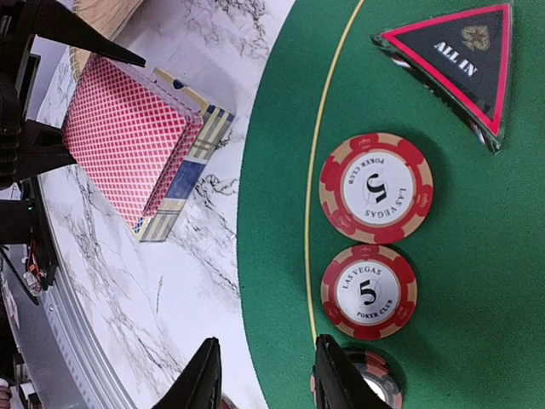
Would the dark triangular marker at (456, 60) appear on the right or left if this photo were shown unmirrored?
Options: right | left
right

Does hugging the left side of the frame give less or more clearance from the dark triangular marker at (456, 60) than hugging the right side?
Options: less | more
more

